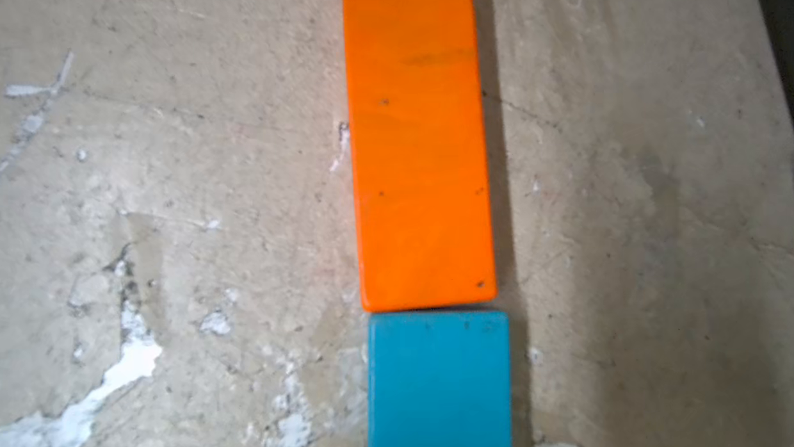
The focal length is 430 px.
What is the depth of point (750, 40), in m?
0.120
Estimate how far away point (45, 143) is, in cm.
9.5
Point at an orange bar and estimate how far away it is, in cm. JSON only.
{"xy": [410, 29], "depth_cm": 9.3}
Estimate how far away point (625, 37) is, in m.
0.115
